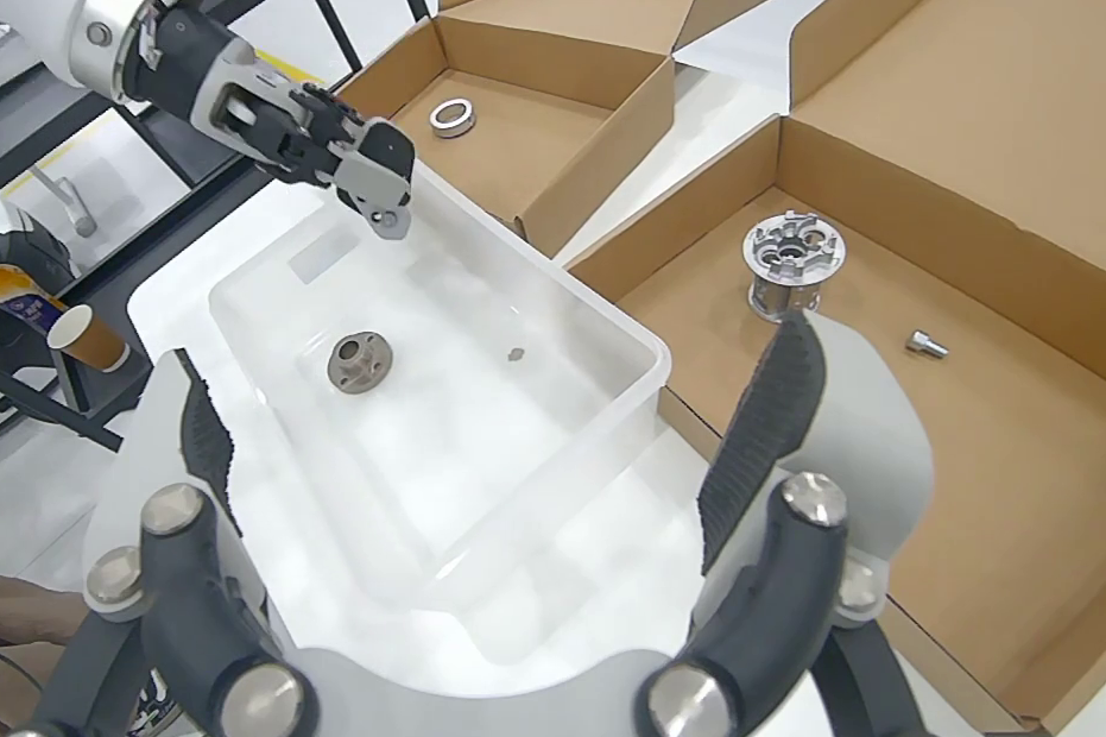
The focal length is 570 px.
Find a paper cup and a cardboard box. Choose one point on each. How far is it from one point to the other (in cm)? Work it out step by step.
Paper cup: pixel (77, 333), depth ≈ 83.6 cm
Cardboard box: pixel (1034, 124), depth ≈ 33.3 cm
Difference in the image plane ≈ 98.3 cm
Depth difference = 83.6 - 33.3 = 50.3 cm
Straight-line distance = √(difference in the image plane² + depth difference²) = √(98.3² + 50.3²) = 110.4 cm
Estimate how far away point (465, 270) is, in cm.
49.5
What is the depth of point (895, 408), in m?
0.079
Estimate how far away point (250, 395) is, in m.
0.484
